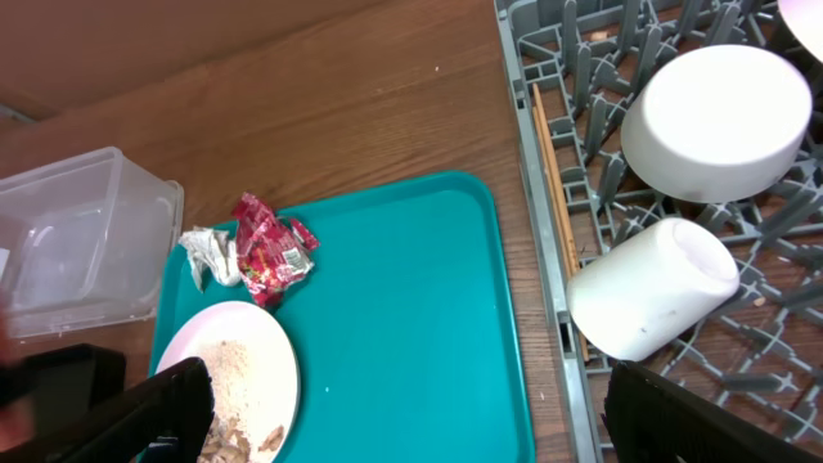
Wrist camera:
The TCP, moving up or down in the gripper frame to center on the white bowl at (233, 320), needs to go 8 inches down.
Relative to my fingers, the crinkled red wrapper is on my left.
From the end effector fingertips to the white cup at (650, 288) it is 8 inches.
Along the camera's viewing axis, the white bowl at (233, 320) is 18 inches out.
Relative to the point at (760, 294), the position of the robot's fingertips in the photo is lower.
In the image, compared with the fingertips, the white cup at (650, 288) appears higher.
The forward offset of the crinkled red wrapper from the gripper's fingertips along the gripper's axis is 14 inches.
